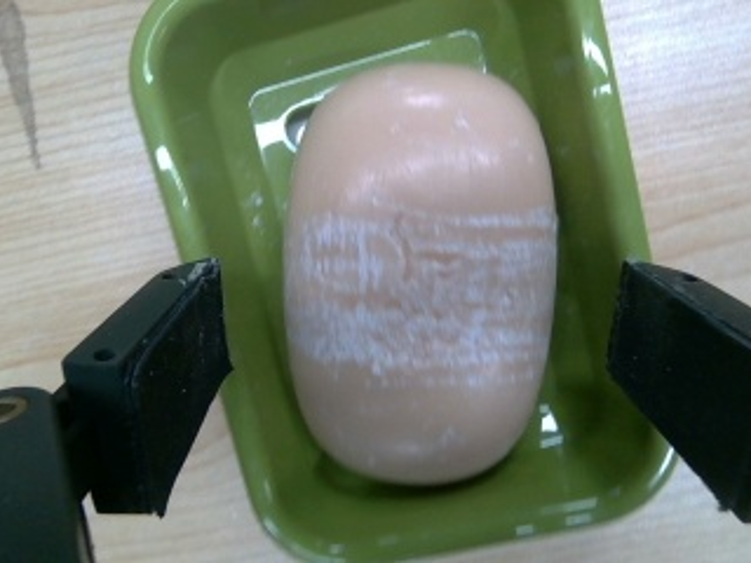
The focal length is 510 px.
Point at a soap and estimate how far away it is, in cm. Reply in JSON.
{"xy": [421, 275], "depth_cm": 8.5}
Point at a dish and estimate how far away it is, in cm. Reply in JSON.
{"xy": [186, 177], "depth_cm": 11.1}
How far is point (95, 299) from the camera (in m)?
0.15
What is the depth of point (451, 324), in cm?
8.7
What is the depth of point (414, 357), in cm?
8.8
